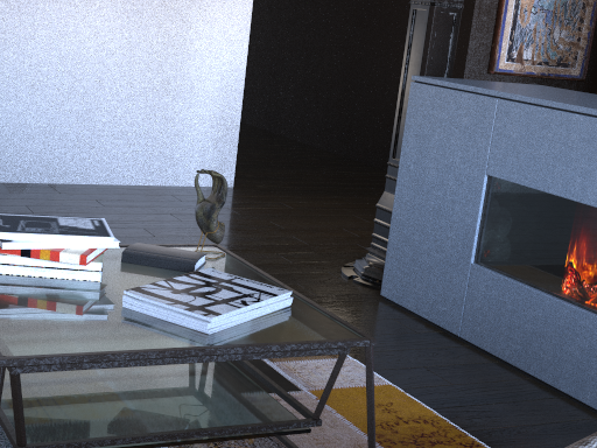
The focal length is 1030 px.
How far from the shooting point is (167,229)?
4669mm

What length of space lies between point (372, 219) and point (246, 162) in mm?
1663

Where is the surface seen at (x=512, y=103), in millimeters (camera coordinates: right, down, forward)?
(668, -378, 3310)

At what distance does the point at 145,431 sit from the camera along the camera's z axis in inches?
79.0

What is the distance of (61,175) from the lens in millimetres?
5420

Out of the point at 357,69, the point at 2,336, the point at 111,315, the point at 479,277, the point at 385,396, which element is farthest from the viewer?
the point at 357,69

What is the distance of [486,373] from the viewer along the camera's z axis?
323 centimetres

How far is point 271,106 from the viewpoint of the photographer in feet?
28.7

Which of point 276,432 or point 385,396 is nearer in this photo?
point 276,432

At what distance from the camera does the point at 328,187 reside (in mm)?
6310

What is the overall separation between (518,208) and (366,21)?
4404 millimetres

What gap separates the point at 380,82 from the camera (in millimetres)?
7325

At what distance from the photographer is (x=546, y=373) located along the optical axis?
10.4ft

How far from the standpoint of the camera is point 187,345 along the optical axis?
1.90 m

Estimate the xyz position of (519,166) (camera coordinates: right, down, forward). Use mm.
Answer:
(684, -179, 3280)

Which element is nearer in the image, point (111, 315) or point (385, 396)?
point (111, 315)

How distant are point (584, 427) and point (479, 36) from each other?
158 inches

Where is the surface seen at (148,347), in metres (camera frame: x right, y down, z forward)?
(-0.27, 0.22, 1.86)

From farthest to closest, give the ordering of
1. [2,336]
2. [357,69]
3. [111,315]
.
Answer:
[357,69] → [111,315] → [2,336]

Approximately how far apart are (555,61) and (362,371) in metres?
4.24

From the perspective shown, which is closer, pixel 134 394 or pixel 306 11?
pixel 134 394

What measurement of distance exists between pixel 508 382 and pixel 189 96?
9.91 feet

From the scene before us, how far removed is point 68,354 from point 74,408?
341 mm
